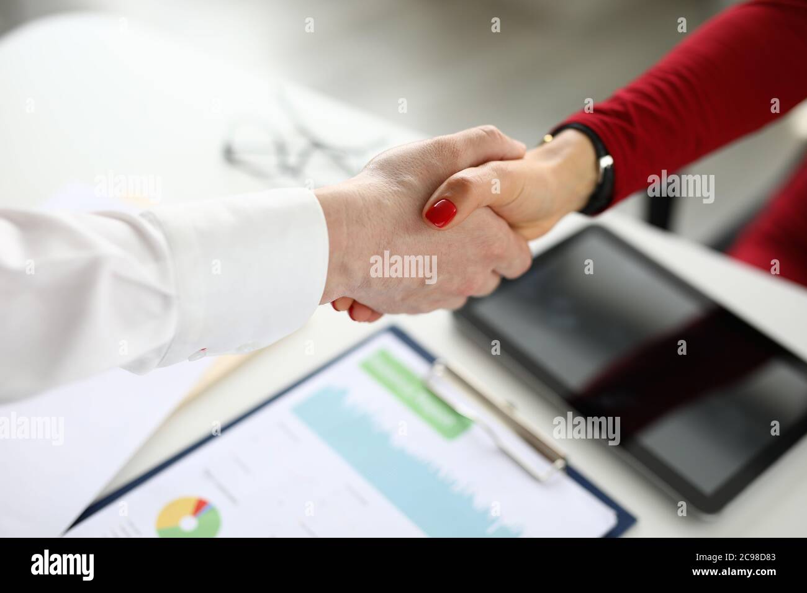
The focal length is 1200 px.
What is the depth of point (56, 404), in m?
0.673
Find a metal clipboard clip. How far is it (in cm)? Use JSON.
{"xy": [503, 415], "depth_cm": 66.9}
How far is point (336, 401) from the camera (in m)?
0.682
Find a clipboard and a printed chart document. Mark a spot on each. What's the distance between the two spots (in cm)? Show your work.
Clipboard: pixel (429, 383), depth ≈ 68.9 cm
Printed chart document: pixel (354, 469), depth ≈ 65.1 cm
Difference across the image ≈ 6.1 cm
Depth difference = 68.9 - 65.1 = 3.8 cm
Straight-line distance = √(difference across the image² + depth difference²) = √(6.1² + 3.8²) = 7.2 cm
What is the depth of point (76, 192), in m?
0.803
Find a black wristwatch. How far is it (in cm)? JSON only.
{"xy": [604, 165], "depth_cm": 74.2}
